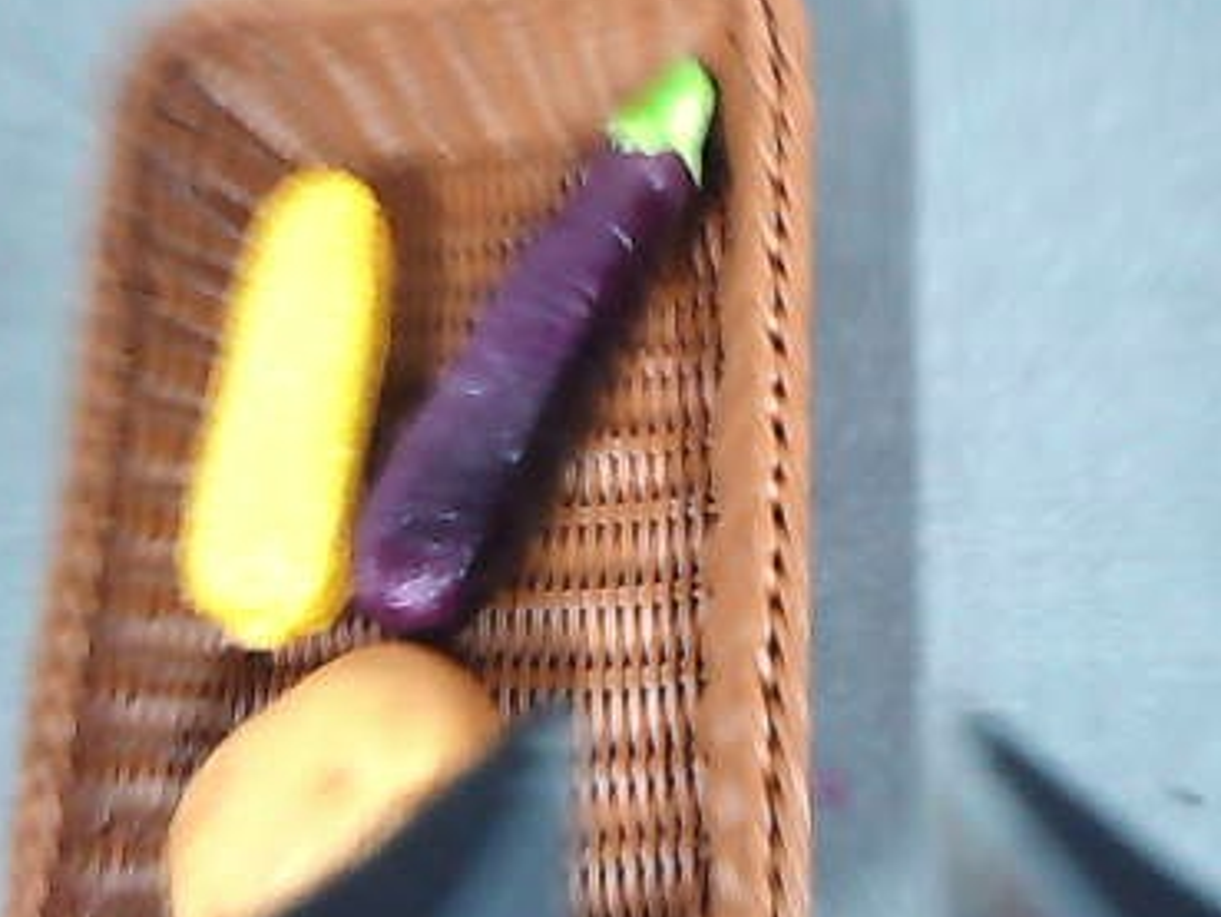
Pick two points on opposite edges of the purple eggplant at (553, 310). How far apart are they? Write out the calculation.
True size ≈ 16.8 cm
Opposite edges: (384, 625), (689, 59)
Apparent size = √((689 - 384)² + (625 - 59)²) = 643 px
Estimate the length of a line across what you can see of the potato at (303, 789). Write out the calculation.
True size ≈ 8.3 cm
Opposite edges: (167, 886), (469, 672)
Apparent size = √((469 - 167)² + (886 - 672)²) = 370 px
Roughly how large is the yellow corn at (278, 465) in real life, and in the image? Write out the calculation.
True size ≈ 13.1 cm
Opposite edges: (252, 647), (323, 169)
Apparent size = √((323 - 252)² + (647 - 169)²) = 483 px
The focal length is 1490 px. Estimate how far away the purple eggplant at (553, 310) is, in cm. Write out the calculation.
Depth = focal length × true size / apparent size = 1490 × 16.8 / 643 = 38.9 cm
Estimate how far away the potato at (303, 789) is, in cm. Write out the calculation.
Depth = focal length × true size / apparent size = 1490 × 8.3 / 370 = 33.4 cm
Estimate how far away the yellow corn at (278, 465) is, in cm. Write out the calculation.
Depth = focal length × true size / apparent size = 1490 × 13.1 / 483 = 40.4 cm
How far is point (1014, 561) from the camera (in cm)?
39.0
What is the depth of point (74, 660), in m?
0.37
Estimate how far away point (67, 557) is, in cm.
37.1
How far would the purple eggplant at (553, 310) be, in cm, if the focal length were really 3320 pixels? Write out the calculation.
Depth = focal length × true size / apparent size = 3320 × 16.8 / 643 = 86.7 cm
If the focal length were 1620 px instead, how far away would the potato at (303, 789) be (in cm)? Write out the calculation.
Depth = focal length × true size / apparent size = 1620 × 8.3 / 370 = 36.3 cm
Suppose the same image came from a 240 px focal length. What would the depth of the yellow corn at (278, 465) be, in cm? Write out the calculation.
Depth = focal length × true size / apparent size = 240 × 13.1 / 483 = 6.5 cm
